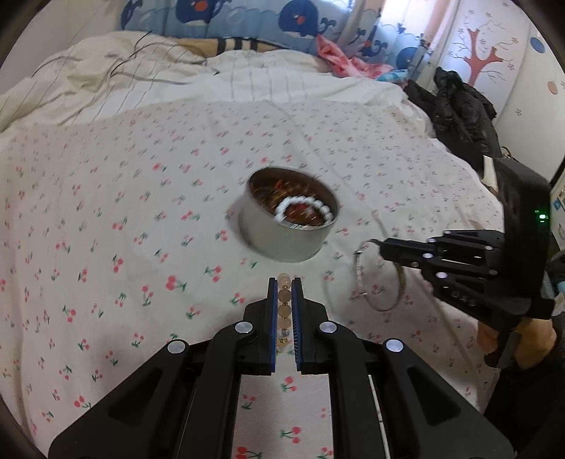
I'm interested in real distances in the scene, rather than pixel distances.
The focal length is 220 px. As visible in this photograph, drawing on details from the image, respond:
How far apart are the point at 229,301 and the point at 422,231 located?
28.7 centimetres

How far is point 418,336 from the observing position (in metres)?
0.176

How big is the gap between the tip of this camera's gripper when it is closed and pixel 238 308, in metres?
0.062

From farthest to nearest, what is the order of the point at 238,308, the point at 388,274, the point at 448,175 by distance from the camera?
the point at 448,175 > the point at 388,274 > the point at 238,308

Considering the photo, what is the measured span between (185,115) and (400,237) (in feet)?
1.374

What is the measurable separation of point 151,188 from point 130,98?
1.281 feet

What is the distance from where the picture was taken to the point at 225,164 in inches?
11.26

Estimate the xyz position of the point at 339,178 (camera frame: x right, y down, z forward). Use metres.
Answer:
(0.089, -0.077, 0.313)

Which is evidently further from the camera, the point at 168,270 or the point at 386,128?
the point at 386,128

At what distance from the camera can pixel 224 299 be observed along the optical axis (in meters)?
0.172

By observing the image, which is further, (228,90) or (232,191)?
(228,90)

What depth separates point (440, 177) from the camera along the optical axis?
0.410 metres

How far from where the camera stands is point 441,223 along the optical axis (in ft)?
1.007

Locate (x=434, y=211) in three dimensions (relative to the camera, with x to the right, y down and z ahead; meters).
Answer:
(0.279, -0.033, 0.321)

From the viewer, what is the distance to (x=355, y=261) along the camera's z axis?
22.9cm

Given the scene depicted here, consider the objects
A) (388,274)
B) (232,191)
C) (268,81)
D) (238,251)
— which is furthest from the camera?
(268,81)

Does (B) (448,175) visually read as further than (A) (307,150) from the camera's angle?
Yes

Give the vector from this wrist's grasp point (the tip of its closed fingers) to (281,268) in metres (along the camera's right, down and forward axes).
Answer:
(0.001, 0.002, 0.073)

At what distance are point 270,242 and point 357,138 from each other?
36.0cm

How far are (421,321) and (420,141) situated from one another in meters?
0.615

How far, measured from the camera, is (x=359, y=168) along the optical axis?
34.6 cm

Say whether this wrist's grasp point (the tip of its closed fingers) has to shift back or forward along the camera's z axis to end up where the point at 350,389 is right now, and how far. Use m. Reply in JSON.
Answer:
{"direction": "back", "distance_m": 0.084}

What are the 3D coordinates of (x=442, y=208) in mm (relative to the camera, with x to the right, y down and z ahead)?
(309, -41, 331)

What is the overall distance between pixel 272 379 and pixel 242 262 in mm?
107

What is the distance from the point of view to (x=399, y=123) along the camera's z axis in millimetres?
597

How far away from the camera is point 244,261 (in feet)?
0.650

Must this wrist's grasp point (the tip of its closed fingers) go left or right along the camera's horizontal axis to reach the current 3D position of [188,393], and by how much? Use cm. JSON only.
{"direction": "left", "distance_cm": 3.2}
